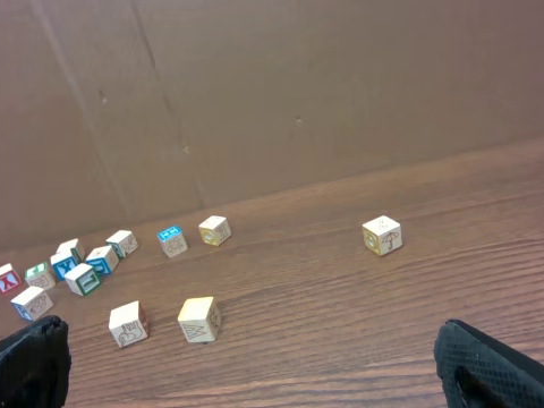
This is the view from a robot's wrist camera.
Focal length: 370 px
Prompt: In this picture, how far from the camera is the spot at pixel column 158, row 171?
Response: 24.7 in.

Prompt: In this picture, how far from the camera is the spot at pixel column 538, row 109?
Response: 22.2 in.

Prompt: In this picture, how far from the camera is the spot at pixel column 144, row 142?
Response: 23.8 in.

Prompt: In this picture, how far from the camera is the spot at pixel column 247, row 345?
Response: 13.5 in.

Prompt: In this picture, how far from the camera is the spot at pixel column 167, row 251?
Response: 20.3 in.

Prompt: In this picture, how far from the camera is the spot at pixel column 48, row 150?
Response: 24.3 in.

